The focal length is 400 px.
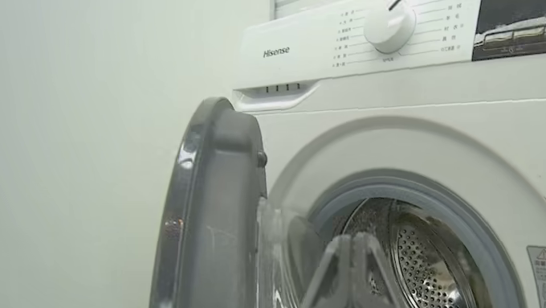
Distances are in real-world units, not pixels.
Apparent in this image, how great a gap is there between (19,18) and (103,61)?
0.644 ft

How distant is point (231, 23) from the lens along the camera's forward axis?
1463mm

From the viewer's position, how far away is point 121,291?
49.99 inches

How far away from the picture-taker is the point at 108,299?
4.087 feet

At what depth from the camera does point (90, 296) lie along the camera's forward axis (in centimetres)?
121.0

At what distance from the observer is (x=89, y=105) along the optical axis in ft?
3.890

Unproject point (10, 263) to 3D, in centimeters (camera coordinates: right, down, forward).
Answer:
(-63.0, 27.2, 107.7)

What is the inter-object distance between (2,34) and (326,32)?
919mm

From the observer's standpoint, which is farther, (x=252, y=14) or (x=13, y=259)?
(x=252, y=14)

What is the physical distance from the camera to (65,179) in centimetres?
115.5

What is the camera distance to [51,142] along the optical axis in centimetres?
113.1

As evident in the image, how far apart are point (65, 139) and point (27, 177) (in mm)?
127

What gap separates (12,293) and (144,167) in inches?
17.81

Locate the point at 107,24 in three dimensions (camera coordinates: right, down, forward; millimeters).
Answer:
(-432, -340, 1205)

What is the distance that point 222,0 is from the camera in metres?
1.444

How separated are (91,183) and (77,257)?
207 mm

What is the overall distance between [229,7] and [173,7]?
0.203 m

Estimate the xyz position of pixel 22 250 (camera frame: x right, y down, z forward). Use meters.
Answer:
(-0.612, 0.243, 1.095)

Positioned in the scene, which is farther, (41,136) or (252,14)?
(252,14)

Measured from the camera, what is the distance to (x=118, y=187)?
1.245 m
